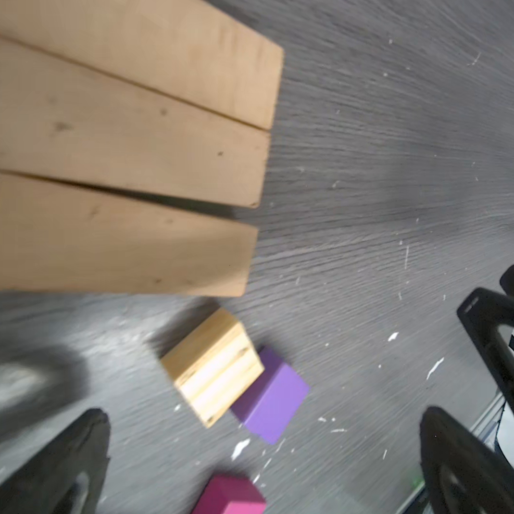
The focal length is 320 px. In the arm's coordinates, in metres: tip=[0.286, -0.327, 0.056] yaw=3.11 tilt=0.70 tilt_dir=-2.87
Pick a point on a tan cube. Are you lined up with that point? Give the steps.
Tan cube: at (211, 365)
Spot straight below the gripper: (204, 379)
Error right in the image ≈ 0.003 m
Error up in the image ≈ 0.004 m
Image right, in the arm's axes = (cos(yaw), sin(yaw)) = (cos(3.11), sin(3.11)) = (-1.000, 0.032)
Image up, in the arm's axes = (-sin(yaw), cos(yaw)) = (-0.032, -1.000)
Move = error right × image right + error up × image up = 0.003 × (-1.000, 0.032) + 0.004 × (-0.032, -1.000) = (-0.003, -0.004) m
Goal = tip + move = (0.286, -0.327) + (-0.003, -0.004) = (0.283, -0.331) m
Length of the move = √((-0.003)² + (-0.004)²) = 0.005 m
Lined up (within 0.02 m)? 0.005 < 0.02, so yes
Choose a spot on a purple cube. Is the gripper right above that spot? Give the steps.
Purple cube: at (266, 407)
Spot straight below the gripper: (204, 379)
Error right in the image ≈ 0.028 m
Error up in the image ≈ -0.026 m
Image right, in the arm's axes = (cos(yaw), sin(yaw)) = (cos(3.11), sin(3.11)) = (-1.000, 0.032)
Image up, in the arm's axes = (-sin(yaw), cos(yaw)) = (-0.032, -1.000)
Move = error right × image right + error up × image up = 0.028 × (-1.000, 0.032) + (-0.026) × (-0.032, -1.000) = (-0.027, 0.027) m
Goal = tip + move = (0.286, -0.327) + (-0.027, 0.027) = (0.259, -0.300) m
Length of the move = √((-0.027)² + 0.027²) = 0.038 m
Lined up (within 0.02 m)? 0.038 ≥ 0.02, so no
